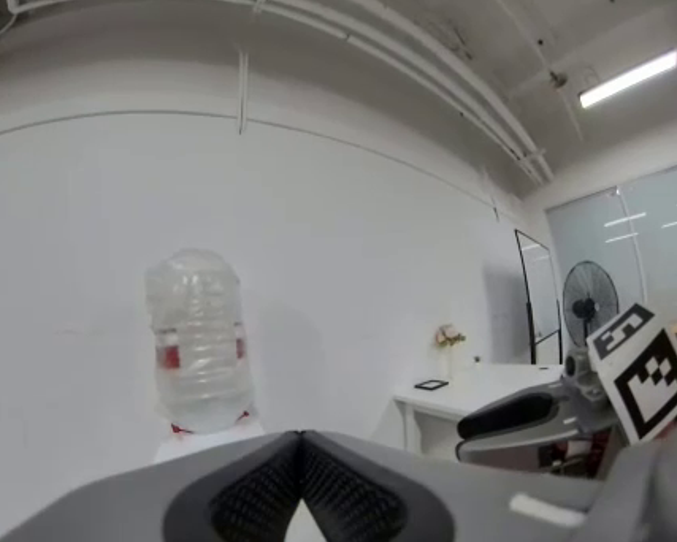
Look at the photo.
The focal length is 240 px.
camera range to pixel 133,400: 513 millimeters
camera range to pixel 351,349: 1009 millimeters
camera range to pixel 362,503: 58 millimeters
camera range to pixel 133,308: 600 millimeters
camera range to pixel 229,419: 516 millimeters
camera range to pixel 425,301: 1359 millimeters
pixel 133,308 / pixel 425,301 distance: 1393 millimeters
